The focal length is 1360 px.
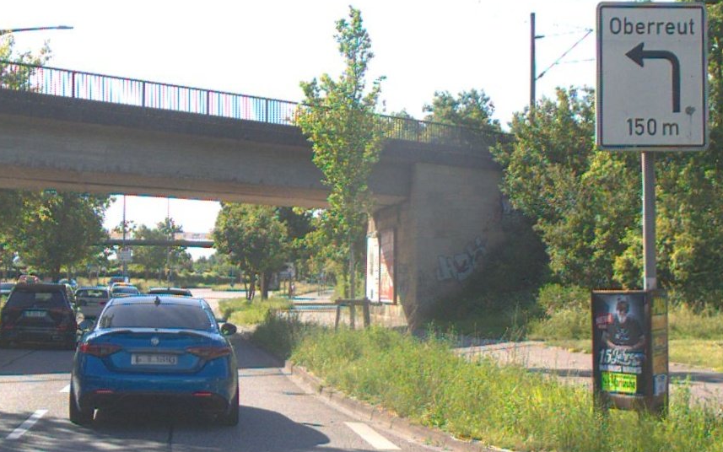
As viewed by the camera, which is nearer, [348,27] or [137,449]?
[137,449]

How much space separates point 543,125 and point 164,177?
1295 cm

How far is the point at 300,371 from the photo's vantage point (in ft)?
81.3

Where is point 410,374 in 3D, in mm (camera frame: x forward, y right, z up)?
(16768, 588, -1736)

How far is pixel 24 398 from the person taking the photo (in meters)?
17.6

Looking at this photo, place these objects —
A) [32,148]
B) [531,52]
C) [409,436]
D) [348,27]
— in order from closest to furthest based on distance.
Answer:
1. [409,436]
2. [348,27]
3. [32,148]
4. [531,52]

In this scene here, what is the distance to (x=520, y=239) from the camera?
45.5 metres

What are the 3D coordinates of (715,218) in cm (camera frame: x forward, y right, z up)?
(3662, 910, 16)

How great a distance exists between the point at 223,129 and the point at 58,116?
6104 mm

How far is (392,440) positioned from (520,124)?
31953mm

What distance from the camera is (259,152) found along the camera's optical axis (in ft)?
142

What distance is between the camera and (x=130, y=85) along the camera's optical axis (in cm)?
3809

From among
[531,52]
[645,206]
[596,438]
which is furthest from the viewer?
[531,52]

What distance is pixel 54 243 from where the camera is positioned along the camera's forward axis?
73.9 metres

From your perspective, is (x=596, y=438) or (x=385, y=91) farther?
(x=385, y=91)

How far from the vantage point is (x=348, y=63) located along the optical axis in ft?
91.7

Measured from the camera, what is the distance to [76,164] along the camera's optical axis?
3776 cm

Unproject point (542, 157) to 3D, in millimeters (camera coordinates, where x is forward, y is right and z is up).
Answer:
(45266, 5821, 2116)

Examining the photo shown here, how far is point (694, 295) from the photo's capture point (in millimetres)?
37205

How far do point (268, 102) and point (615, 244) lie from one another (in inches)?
437

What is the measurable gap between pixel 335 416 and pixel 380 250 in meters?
38.9

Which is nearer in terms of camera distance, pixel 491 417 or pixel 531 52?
pixel 491 417

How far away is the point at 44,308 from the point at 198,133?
10755 millimetres
